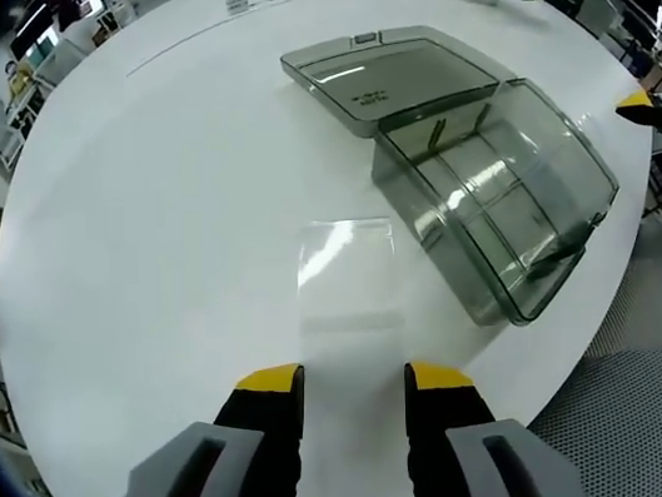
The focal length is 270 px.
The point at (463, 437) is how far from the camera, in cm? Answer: 5.0 cm or so.
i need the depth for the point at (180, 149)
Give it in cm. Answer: 17.9 cm from the camera.
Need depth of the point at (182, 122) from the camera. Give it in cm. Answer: Around 19.0 cm.
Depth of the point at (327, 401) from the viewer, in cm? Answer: 12.1 cm.
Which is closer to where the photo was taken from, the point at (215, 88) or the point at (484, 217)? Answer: The point at (484, 217) is the nearer one.
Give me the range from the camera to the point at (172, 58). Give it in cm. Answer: I'd say 24.4 cm.
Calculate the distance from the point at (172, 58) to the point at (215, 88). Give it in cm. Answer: Approximately 16.2 cm.
